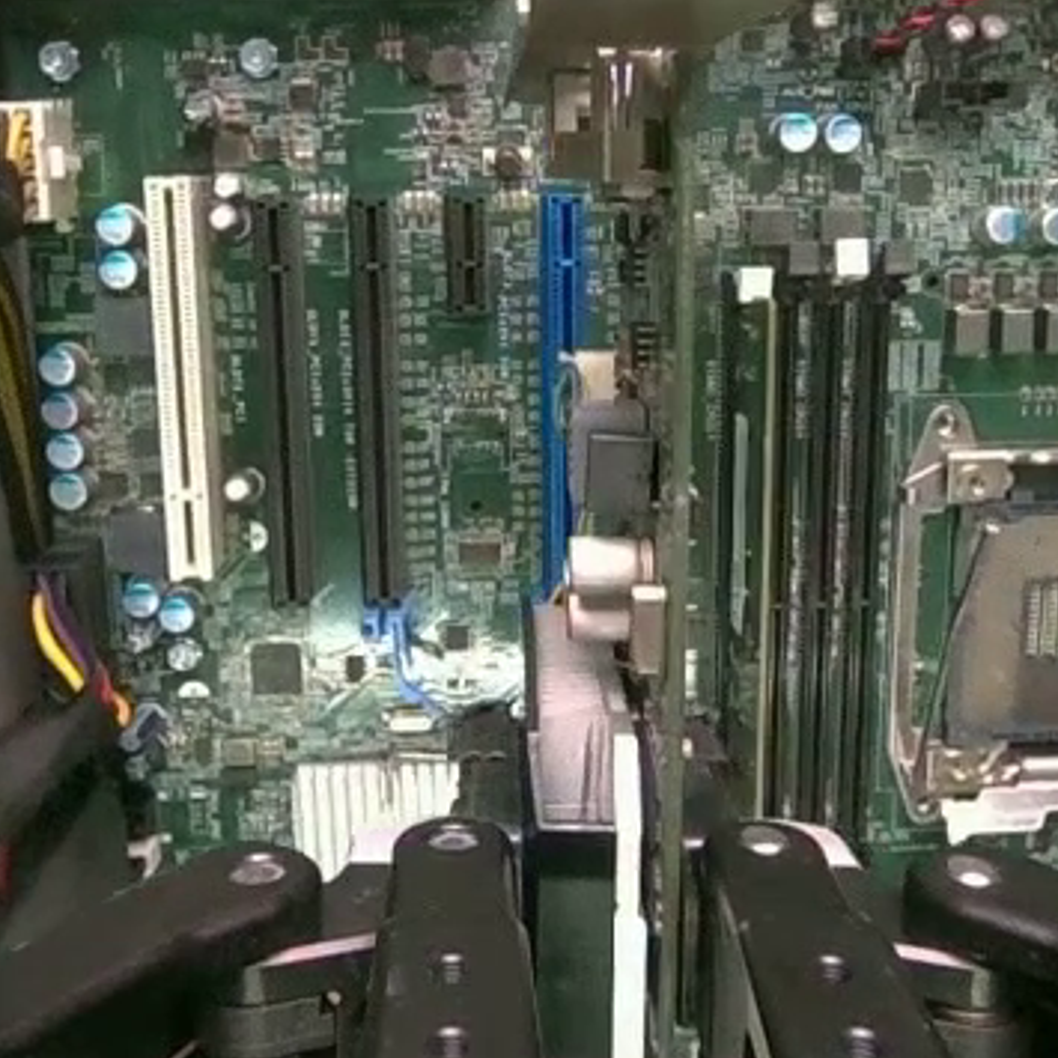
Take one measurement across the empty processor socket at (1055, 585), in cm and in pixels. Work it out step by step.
Physical size ≈ 8.7 cm
Opposite edges: (1055, 445), (1055, 812)
Apparent size = 812 - 445 = 367 px
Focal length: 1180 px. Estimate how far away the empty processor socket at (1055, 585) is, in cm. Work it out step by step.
Depth = focal length · physical size / apparent size = 1180 · 8.7 / 367 = 28.0 cm
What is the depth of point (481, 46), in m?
0.249
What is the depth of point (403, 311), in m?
0.258
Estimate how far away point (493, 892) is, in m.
0.098
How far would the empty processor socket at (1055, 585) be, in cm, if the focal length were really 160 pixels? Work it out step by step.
Depth = focal length · physical size / apparent size = 160 · 8.7 / 367 = 3.8 cm
